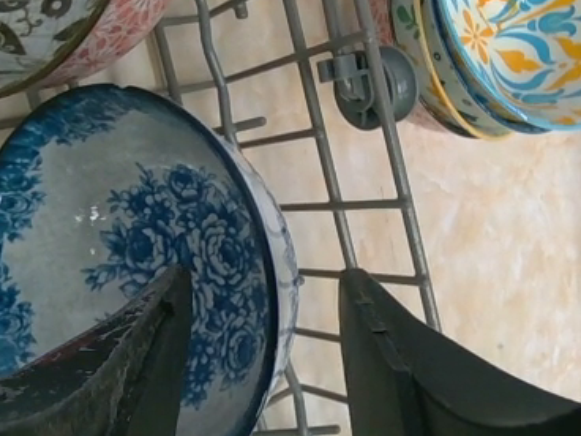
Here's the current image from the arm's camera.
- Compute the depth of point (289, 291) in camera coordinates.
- 15.9 centimeters
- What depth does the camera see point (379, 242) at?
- 34.2 centimeters
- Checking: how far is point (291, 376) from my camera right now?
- 29.6 centimeters
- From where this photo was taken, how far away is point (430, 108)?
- 28.4 centimeters
